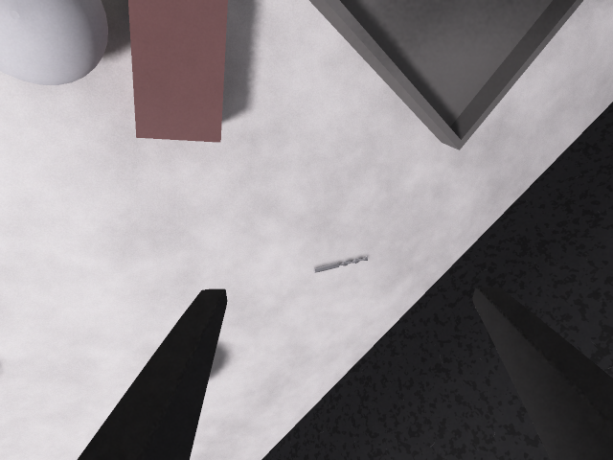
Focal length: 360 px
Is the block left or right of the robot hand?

left

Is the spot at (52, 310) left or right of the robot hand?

left

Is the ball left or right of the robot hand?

left

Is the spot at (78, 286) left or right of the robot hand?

left

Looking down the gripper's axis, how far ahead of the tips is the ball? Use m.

0.086

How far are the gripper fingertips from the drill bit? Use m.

0.235

